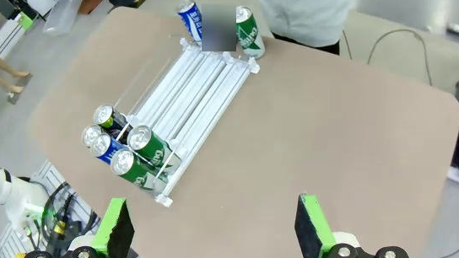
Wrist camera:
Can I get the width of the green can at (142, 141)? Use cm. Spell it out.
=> Five centimetres.
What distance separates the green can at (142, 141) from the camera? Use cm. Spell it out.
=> Fifty-four centimetres.
